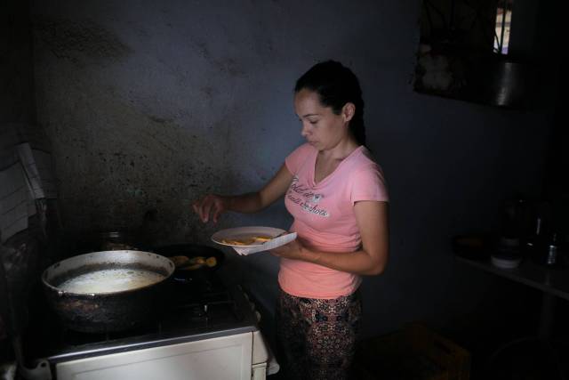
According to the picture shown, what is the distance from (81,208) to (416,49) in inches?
76.4

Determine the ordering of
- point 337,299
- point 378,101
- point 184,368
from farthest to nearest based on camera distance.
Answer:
point 378,101 > point 337,299 > point 184,368

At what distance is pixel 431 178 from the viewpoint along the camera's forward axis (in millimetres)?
2572

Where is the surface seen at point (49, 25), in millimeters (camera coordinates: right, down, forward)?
(-873, -611, 1490)

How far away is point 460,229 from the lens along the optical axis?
9.13 ft

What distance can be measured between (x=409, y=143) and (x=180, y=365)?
182 cm

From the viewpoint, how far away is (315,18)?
1990mm

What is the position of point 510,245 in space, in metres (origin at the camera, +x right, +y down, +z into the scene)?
(1.43, 0.35, 2.54)

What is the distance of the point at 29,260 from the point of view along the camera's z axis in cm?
117

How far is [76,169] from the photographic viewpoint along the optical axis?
161cm

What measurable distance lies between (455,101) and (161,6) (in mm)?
1848

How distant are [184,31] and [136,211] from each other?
2.61ft

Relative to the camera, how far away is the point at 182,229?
6.03 feet

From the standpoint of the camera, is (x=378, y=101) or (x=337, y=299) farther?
(x=378, y=101)

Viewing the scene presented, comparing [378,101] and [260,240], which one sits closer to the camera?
[260,240]

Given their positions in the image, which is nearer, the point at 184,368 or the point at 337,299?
the point at 184,368

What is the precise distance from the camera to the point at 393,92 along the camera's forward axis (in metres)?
2.30

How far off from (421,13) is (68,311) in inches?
89.7

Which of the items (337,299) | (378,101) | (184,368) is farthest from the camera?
(378,101)

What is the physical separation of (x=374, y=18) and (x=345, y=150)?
3.34 feet

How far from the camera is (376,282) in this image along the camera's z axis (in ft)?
8.18

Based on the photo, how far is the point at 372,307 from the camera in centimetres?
250

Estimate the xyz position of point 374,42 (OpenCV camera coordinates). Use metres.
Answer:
(0.49, -0.80, 2.18)
